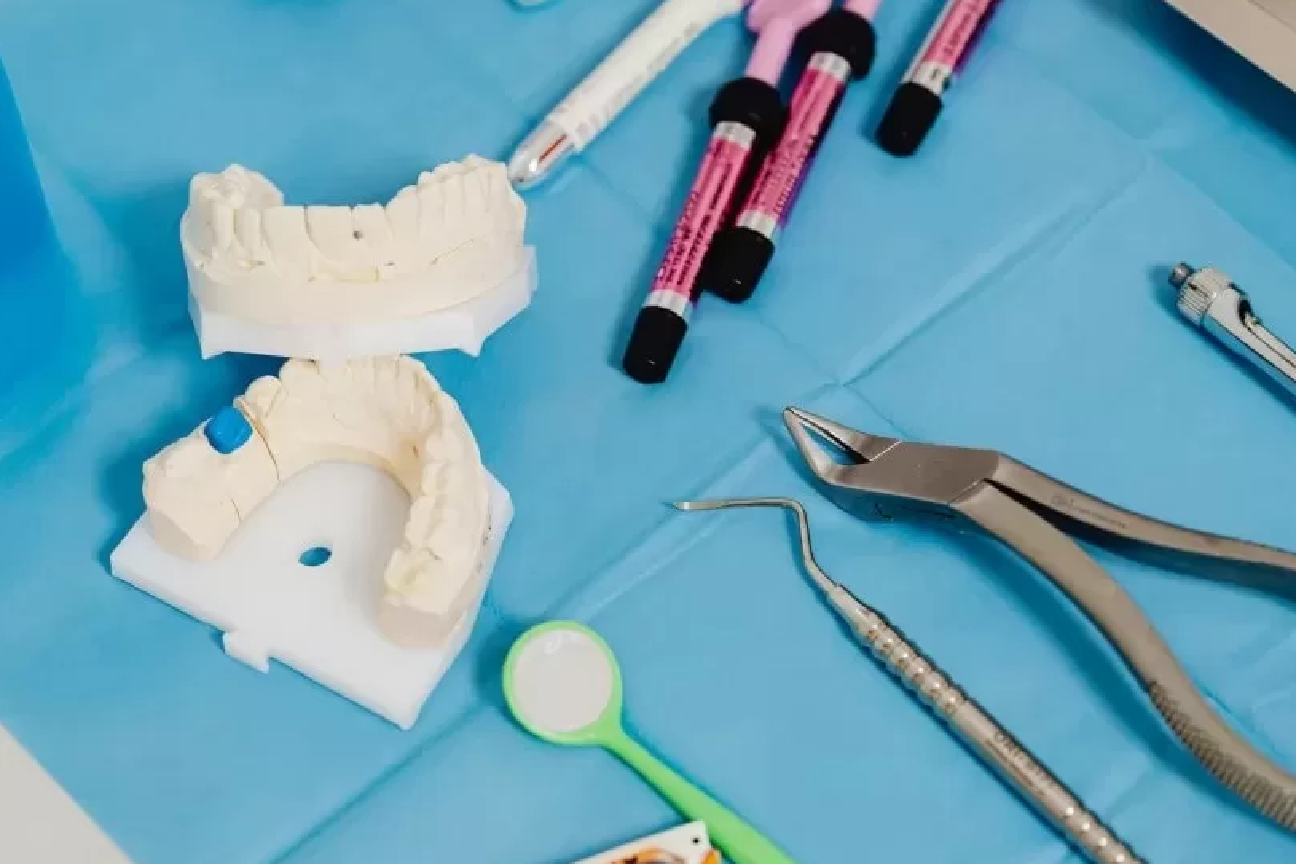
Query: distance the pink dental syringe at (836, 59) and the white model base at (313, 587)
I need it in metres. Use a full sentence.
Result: Measured in 3D, the distance from the pink dental syringe at (836, 59) to the white model base at (313, 587) is 0.159 metres.
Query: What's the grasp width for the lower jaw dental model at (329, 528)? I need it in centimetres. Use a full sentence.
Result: The real-world width of the lower jaw dental model at (329, 528) is close to 6.6 centimetres.
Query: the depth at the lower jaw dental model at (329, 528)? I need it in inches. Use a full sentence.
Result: From where the picture was taken, the lower jaw dental model at (329, 528) is about 19.4 inches away.
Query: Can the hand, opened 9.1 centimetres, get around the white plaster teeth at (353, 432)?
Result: Yes.
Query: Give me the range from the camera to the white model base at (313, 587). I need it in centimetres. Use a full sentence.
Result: The white model base at (313, 587) is at a depth of 48.5 centimetres.
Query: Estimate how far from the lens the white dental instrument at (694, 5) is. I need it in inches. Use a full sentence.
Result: The white dental instrument at (694, 5) sits 21.6 inches from the camera.
